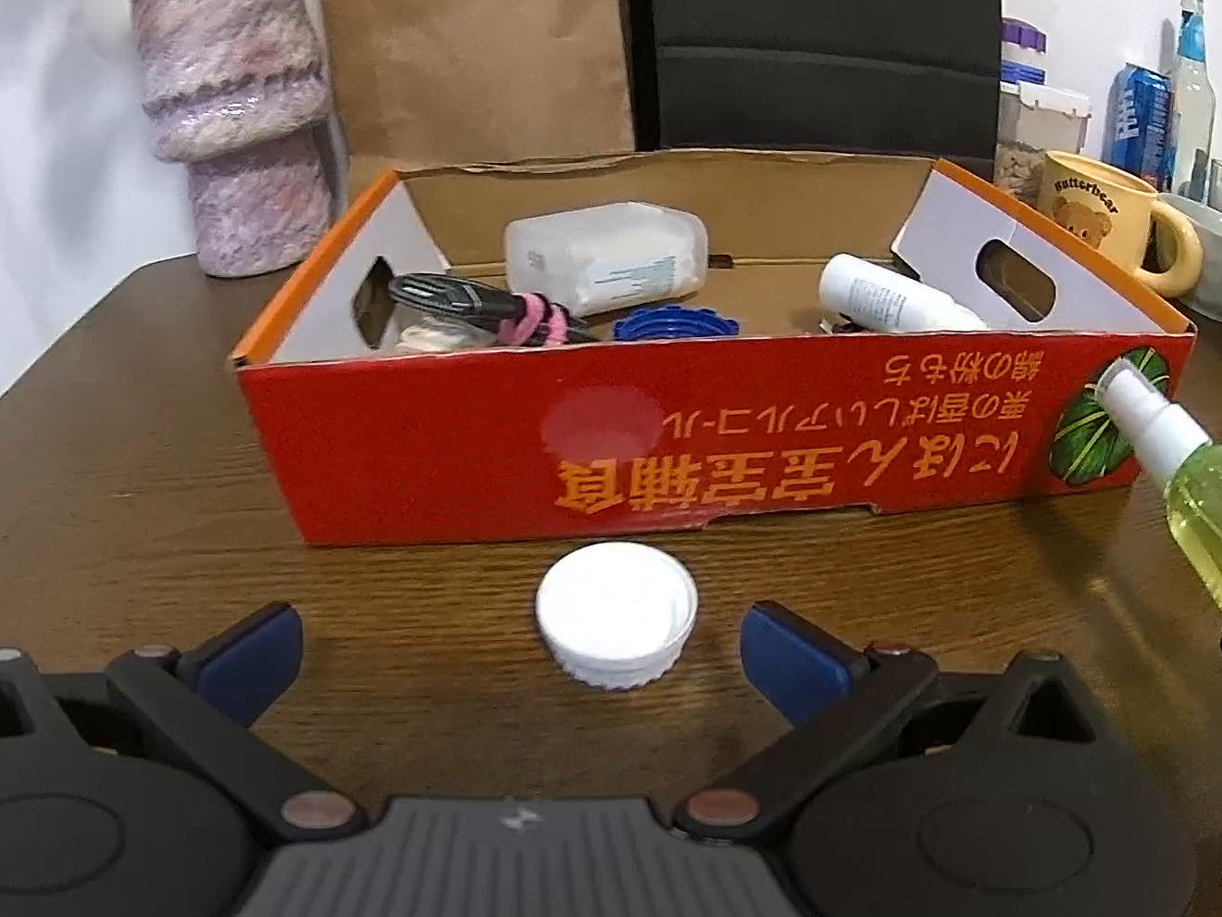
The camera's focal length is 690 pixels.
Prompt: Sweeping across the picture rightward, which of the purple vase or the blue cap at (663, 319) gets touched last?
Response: the blue cap

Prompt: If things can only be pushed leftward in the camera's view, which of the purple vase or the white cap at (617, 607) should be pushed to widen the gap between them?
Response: the purple vase

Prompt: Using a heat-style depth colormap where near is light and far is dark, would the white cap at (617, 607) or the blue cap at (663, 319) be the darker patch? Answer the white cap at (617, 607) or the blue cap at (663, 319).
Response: the blue cap

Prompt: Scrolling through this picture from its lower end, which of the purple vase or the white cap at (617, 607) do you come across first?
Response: the white cap

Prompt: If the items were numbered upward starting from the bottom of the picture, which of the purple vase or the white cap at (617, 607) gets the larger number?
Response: the purple vase

